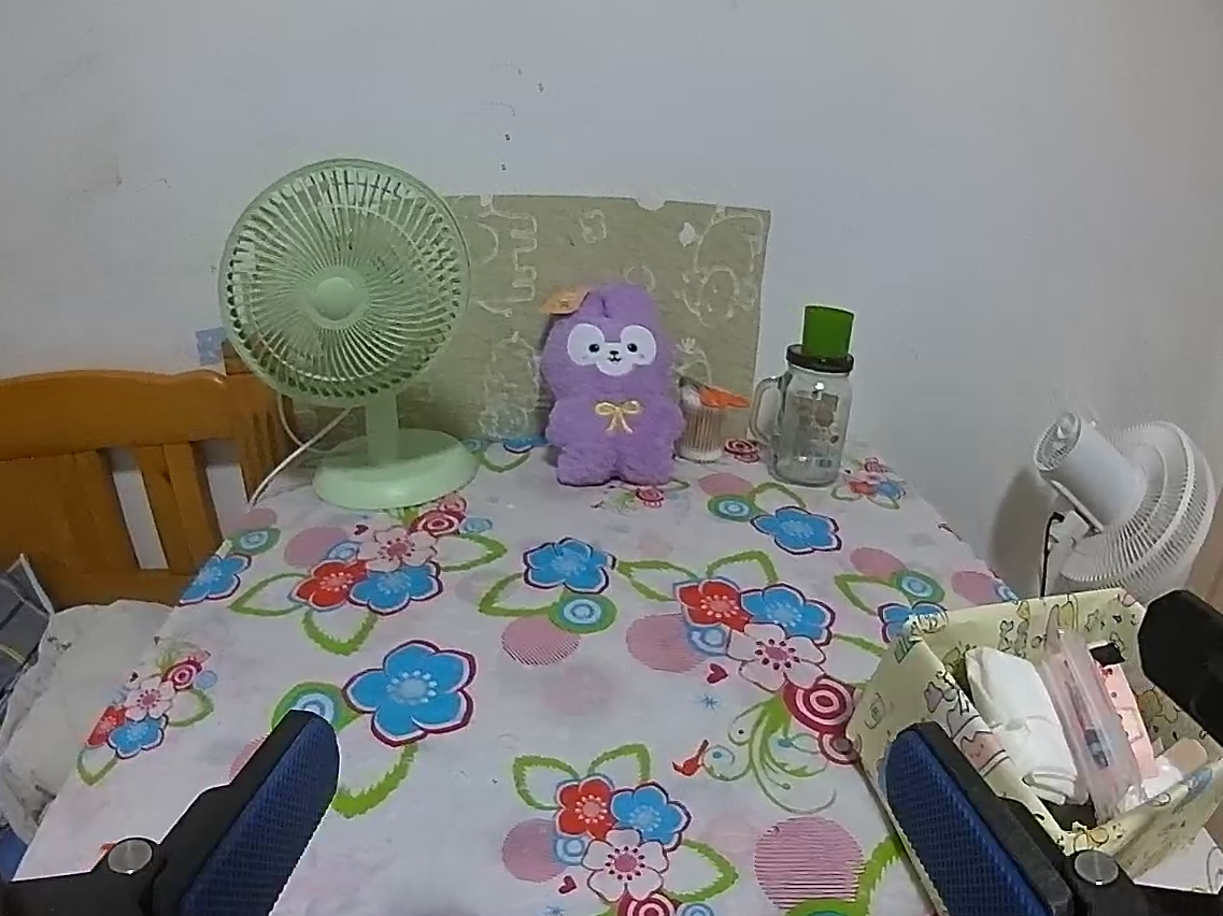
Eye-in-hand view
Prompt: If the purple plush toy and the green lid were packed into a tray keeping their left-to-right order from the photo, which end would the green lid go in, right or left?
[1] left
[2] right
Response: 2

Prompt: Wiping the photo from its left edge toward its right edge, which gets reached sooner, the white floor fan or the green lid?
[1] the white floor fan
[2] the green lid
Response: 2

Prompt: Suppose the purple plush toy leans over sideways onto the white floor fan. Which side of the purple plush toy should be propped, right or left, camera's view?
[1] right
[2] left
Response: 1

